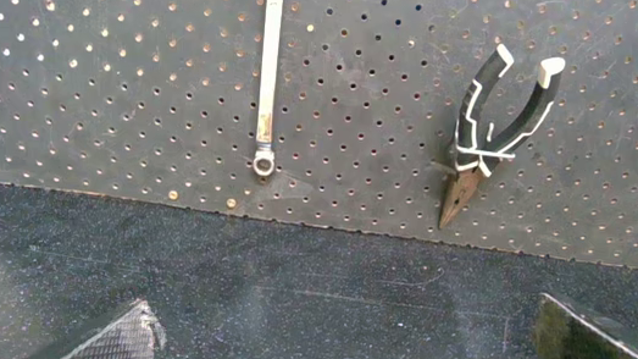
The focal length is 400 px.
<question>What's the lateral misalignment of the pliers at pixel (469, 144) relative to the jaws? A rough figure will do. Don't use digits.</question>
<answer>Right: eighty-seven millimetres</answer>
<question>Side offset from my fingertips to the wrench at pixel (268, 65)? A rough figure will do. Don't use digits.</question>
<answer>Left: sixty-five millimetres</answer>
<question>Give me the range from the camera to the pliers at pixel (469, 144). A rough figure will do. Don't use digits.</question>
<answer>Two hundred ninety-three millimetres</answer>
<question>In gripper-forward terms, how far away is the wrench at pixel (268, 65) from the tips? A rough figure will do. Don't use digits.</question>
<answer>Two hundred thirty-three millimetres</answer>
